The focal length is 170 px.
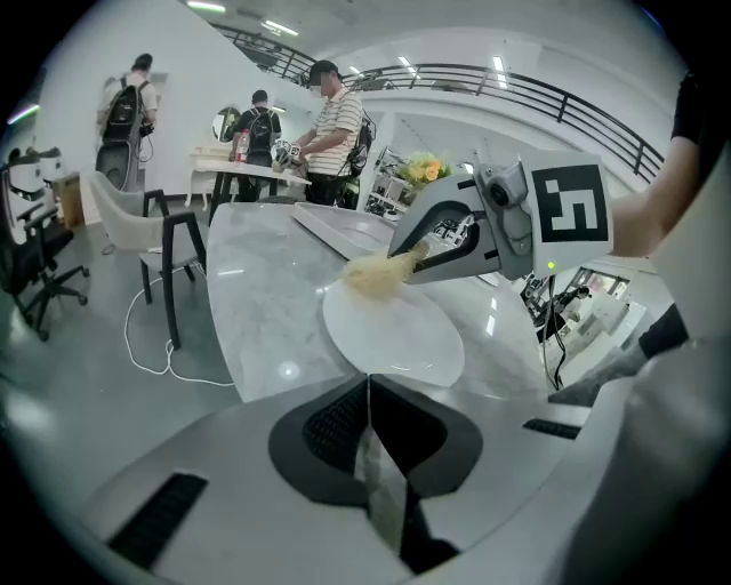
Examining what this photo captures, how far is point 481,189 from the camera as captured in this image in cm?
12.2

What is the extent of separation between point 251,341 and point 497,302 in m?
0.539

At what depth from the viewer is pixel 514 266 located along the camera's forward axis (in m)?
0.126

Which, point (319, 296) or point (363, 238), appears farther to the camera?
point (363, 238)

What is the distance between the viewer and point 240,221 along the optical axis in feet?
0.808

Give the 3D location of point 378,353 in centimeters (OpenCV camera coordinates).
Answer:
(0.9, 5.3, 14.1)

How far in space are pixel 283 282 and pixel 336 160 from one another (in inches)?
50.44

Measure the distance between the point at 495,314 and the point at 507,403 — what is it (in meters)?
0.246

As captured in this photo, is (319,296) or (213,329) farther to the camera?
(319,296)

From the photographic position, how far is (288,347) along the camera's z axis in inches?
4.52

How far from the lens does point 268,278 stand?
0.540ft

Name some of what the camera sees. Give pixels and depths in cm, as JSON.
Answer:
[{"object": "sponge", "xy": [370, 275], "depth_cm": 16.8}, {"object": "plate", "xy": [399, 337], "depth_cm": 15.7}]

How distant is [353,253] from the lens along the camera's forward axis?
0.821ft

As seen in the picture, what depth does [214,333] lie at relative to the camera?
0.100 metres

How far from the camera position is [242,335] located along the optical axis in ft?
0.349

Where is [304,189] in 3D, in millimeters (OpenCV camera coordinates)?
(-497, -805, 1201)

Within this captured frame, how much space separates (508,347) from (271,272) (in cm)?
36.7
